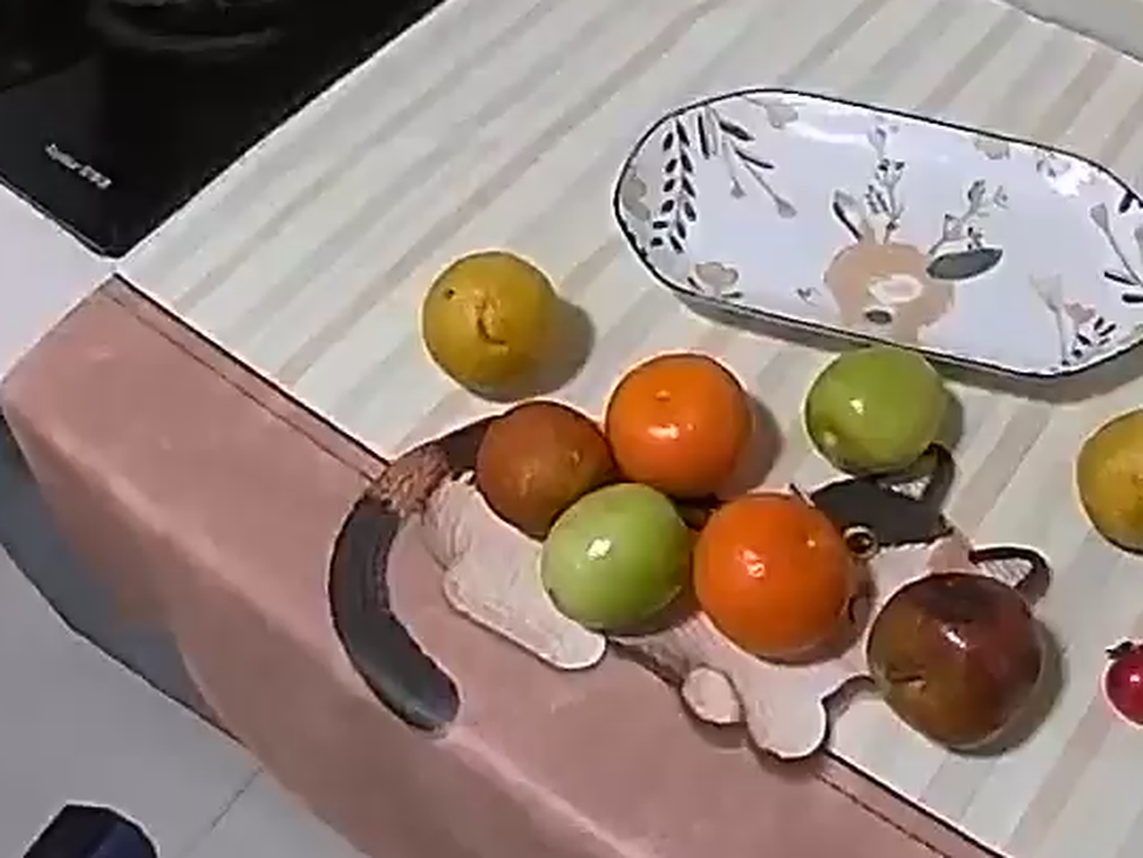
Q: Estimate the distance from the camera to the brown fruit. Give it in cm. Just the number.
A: 52.8
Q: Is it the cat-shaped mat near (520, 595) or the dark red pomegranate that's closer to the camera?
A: dark red pomegranate
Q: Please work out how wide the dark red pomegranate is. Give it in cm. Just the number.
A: 6.4
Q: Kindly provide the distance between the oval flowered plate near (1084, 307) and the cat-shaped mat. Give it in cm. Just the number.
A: 30.2
